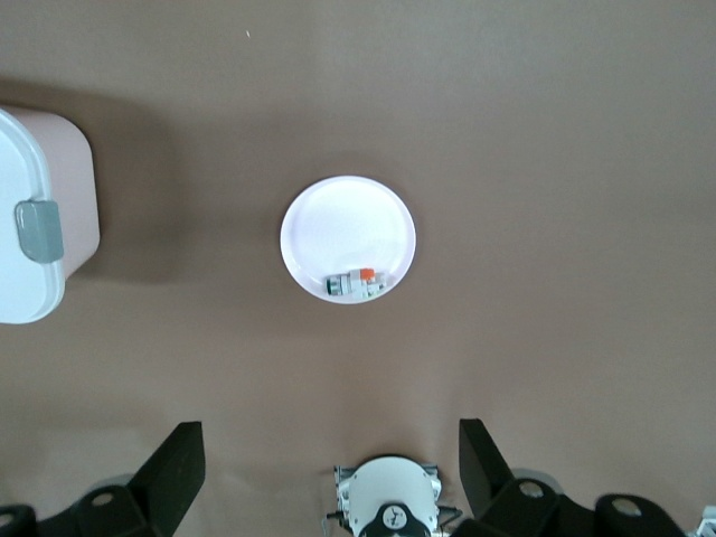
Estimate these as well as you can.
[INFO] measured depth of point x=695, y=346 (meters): 0.689
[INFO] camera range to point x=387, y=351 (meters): 0.683
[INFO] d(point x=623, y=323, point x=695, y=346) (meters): 0.135
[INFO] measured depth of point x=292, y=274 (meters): 0.604
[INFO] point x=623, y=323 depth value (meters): 0.669
